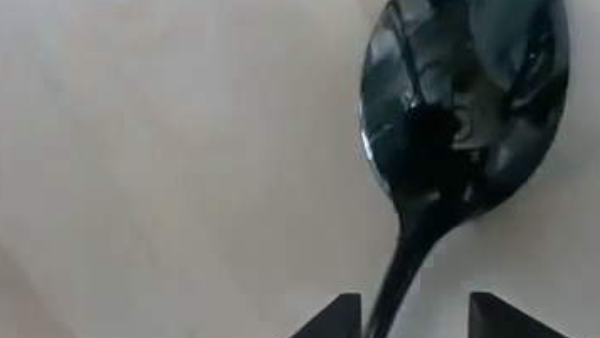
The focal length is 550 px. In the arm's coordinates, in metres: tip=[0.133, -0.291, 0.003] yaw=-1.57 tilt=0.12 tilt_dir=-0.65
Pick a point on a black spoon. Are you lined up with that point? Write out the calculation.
Black spoon: pixel (459, 78)
Going straight down, the gripper lands at: (411, 297)
Gap right in the picture ≈ 0.008 m
Gap up in the picture ≈ 0.047 m
Picture right, in the arm's axes = (cos(yaw), sin(yaw)) = (cos(-1.57), sin(-1.57)) = (0.001, -1.000)
Picture up, in the arm's axes = (-sin(yaw), cos(yaw)) = (1.000, 0.001)
Move = gap right × picture right + gap up × picture up = 0.008 × (0.001, -1.000) + 0.047 × (1.000, 0.001) = (0.047, -0.008) m
New position = tip + move = (0.133, -0.291) + (0.047, -0.008) = (0.180, -0.299) m
Distance to move = √(0.047² + (-0.008)²) = 0.048 m
Lined up (within 0.02 m)? 0.048 ≥ 0.02, so no
